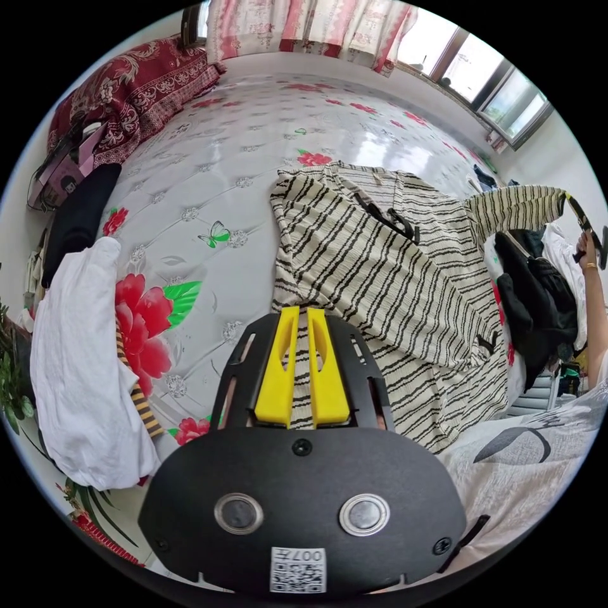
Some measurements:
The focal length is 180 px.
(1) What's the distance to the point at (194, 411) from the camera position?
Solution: 201 mm
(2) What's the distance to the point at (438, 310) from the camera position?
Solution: 274 mm
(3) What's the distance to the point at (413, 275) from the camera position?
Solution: 276 mm
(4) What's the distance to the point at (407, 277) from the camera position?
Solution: 273 mm
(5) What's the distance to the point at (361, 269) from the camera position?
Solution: 260 mm
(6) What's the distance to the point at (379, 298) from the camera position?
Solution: 261 mm
